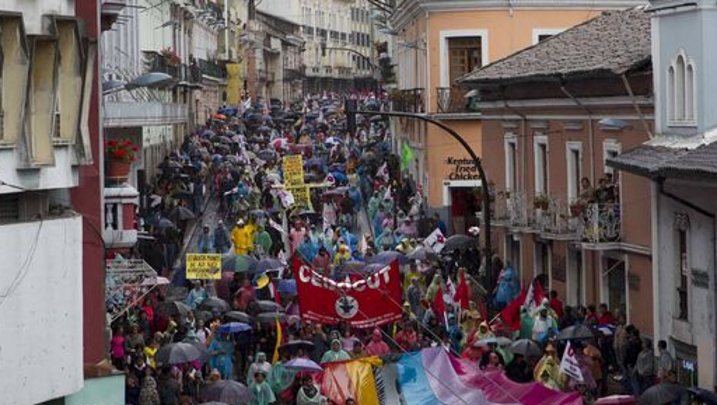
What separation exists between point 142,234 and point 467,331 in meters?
9.13

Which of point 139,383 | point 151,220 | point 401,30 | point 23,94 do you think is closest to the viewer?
point 23,94

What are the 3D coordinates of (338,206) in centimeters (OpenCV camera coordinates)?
(-51, 11, 5650)

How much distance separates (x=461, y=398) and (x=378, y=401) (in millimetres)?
1276

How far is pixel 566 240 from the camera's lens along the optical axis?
128 feet

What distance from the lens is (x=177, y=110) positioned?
51.8 metres

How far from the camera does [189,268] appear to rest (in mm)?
34775

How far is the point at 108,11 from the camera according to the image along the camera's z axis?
87.7 ft

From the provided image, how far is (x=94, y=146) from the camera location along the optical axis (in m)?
21.9

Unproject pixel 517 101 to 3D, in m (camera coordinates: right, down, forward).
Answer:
(3.05, -1.94, 43.01)

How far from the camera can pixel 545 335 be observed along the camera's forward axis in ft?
105

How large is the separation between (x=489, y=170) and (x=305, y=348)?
17.8 m

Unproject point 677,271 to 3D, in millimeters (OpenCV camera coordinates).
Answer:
(4550, 980, 31952)

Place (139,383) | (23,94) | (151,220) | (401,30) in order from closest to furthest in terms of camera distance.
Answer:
(23,94) < (139,383) < (151,220) < (401,30)

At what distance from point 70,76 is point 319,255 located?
1966 centimetres

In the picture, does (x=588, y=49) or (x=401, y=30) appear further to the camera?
(x=401, y=30)

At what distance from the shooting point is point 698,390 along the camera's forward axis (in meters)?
26.7

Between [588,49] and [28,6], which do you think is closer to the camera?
[28,6]

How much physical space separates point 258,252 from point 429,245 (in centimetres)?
343

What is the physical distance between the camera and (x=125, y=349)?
98.5ft

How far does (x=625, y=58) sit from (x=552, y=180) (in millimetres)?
5877

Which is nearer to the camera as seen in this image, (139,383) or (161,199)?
(139,383)

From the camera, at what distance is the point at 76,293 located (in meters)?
20.7
